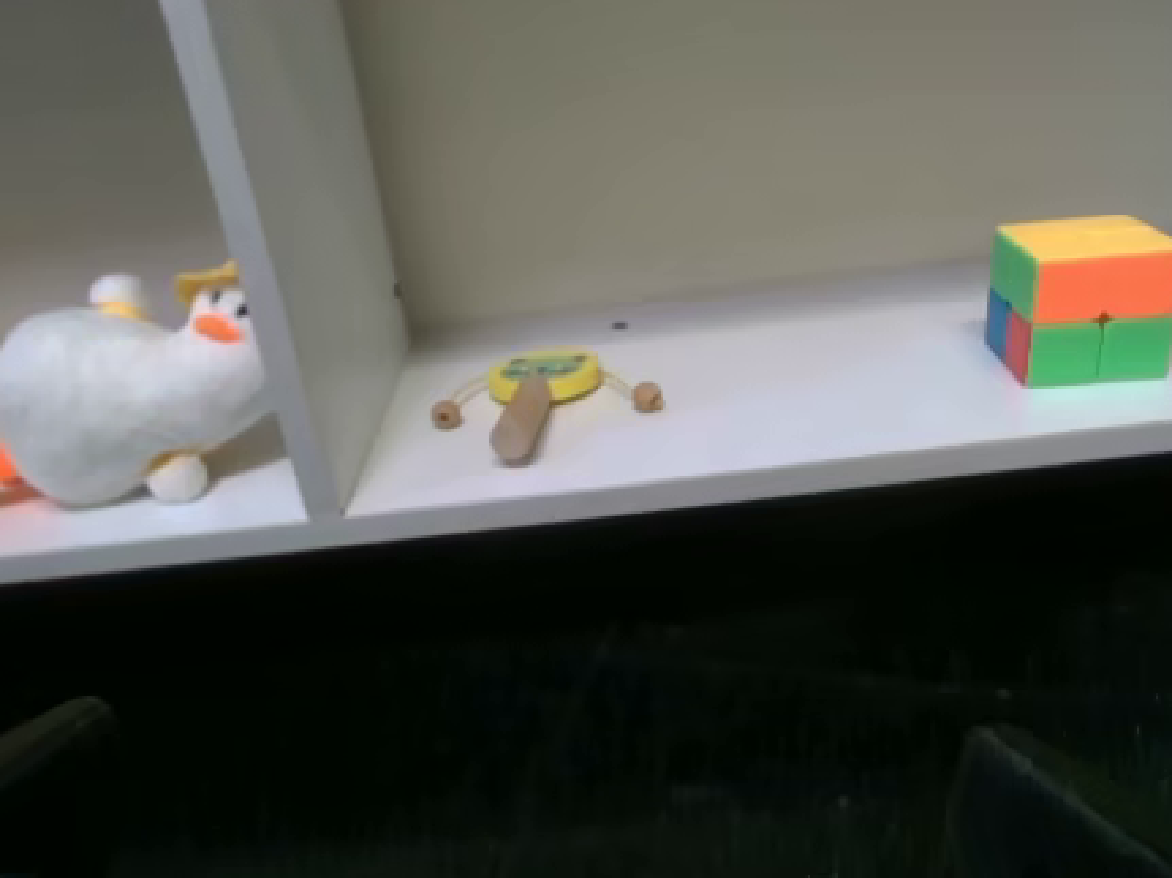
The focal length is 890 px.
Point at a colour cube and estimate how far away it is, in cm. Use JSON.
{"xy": [1089, 270], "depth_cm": 32.0}
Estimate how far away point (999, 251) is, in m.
0.361
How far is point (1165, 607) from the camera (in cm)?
35.3
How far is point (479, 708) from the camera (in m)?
0.356
